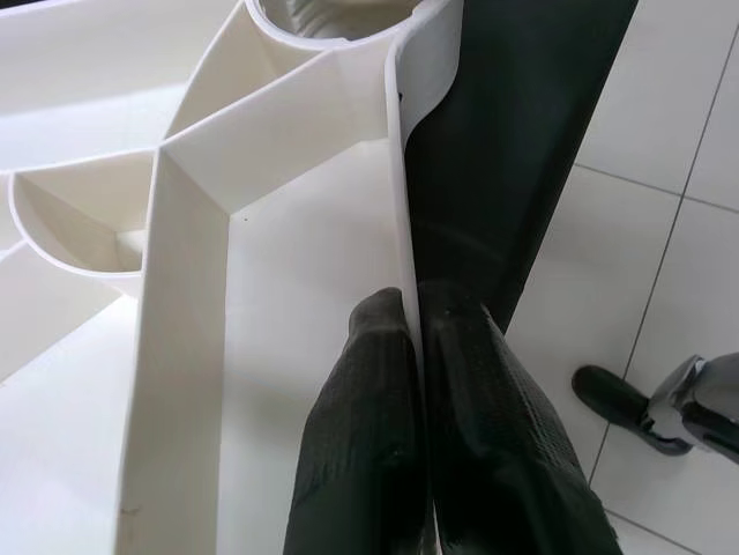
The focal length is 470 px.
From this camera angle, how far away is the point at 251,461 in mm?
117

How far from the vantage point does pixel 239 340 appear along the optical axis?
0.132m

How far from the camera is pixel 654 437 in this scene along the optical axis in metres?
0.687

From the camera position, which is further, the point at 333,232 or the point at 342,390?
the point at 333,232

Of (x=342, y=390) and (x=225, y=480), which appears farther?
(x=225, y=480)

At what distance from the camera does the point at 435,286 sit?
0.085 m

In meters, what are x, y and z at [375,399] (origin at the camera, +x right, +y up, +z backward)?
(0.000, -0.016, -0.062)

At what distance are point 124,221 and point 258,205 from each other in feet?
0.151

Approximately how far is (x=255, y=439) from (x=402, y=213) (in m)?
0.069

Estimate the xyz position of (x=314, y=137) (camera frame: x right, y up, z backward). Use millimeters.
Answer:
(-17, 40, -135)

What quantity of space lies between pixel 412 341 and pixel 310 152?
8.2cm

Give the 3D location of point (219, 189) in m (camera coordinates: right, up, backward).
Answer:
(-0.046, 0.026, -0.141)

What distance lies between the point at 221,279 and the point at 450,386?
94 mm

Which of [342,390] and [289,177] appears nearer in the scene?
[342,390]

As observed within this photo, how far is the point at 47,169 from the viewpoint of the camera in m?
0.136

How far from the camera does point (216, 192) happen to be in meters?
0.142

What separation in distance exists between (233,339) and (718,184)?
96.7 cm

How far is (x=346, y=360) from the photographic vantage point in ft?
0.230

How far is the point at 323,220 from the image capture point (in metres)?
0.139

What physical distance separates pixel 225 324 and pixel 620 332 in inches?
31.06

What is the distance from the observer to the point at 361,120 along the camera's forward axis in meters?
0.133
